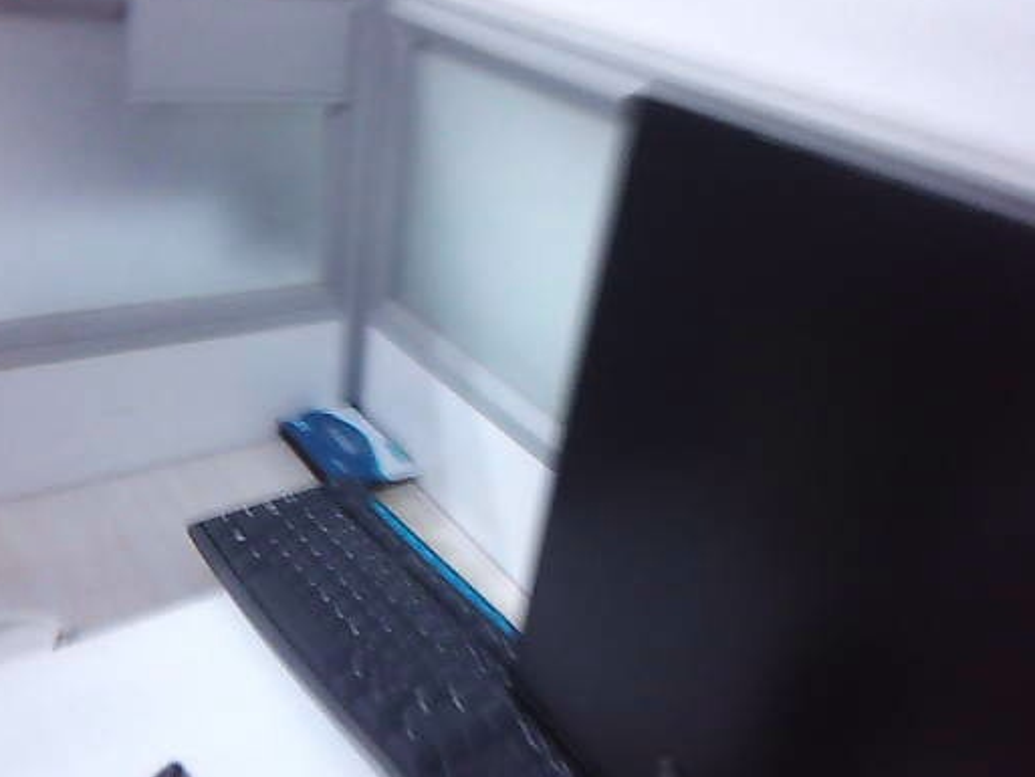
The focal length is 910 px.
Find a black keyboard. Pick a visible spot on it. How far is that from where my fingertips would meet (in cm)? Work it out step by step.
Where the fingertips would meet: at (430, 776), depth ≈ 9.6 cm
Black keyboard: at (406, 675), depth ≈ 60.5 cm
Ahead = object depth - fingertip depth = 60.5 - 9.6 = 50.9 cm
Right of the fingertips ≈ -6.3 cm
Down from the fingertips ≈ 13.2 cm
Straight-line distance = sqrt(ahead^2 + right^2 + down^2) = sqrt(50.9^2 + (-6.3)^2 + 13.2^2) = 53.0 cm
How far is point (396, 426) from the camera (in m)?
0.943
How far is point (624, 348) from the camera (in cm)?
39.1
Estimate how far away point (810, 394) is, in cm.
32.1
